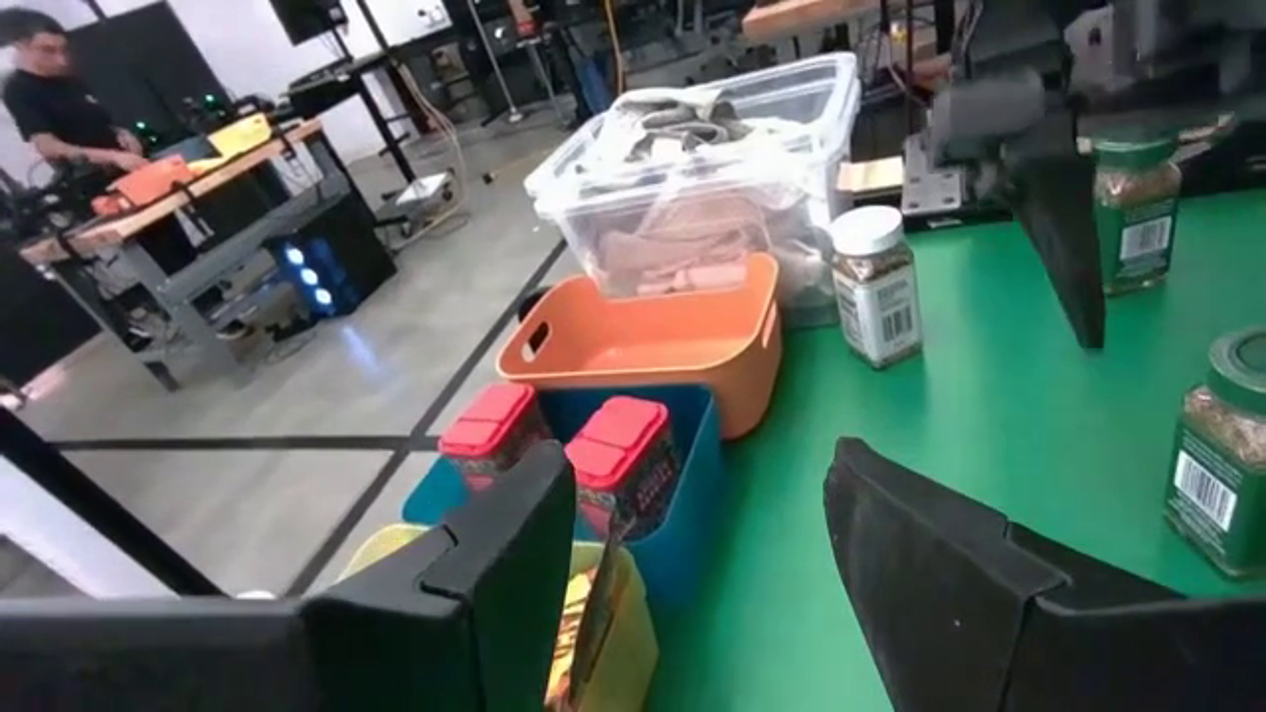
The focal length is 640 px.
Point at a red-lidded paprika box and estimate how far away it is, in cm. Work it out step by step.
Location: (499, 428)
Endpoints: (453, 462), (535, 399)
Size in the image = sqrt((535 - 453)^2 + (462 - 399)^2) = 103 px
Real size: about 6.7 cm
Distance = focal length * real size / size in the image = 640 * 6.7 / 103 = 41.6 cm
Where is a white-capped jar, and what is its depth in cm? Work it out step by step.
Location: (877, 289)
Endpoints: (866, 208), (885, 367)
Size in the image = sqrt((885 - 866)^2 + (367 - 208)^2) = 160 px
Real size: about 11.4 cm
Distance = focal length * real size / size in the image = 640 * 11.4 / 160 = 45.6 cm
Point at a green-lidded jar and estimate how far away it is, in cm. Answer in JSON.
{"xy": [1215, 495], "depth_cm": 26.7}
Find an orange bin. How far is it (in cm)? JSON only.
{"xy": [693, 337], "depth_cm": 55.2}
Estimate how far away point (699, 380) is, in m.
0.409
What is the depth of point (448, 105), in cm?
504.6
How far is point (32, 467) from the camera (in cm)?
128.9
